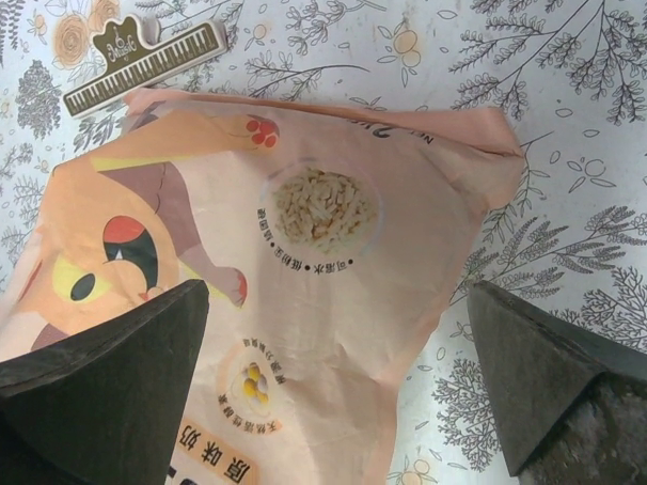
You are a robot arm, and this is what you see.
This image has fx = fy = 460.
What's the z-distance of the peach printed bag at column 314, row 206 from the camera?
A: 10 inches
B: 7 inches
B
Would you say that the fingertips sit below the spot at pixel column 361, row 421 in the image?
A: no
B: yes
A
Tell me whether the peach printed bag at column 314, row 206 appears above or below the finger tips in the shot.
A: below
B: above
B
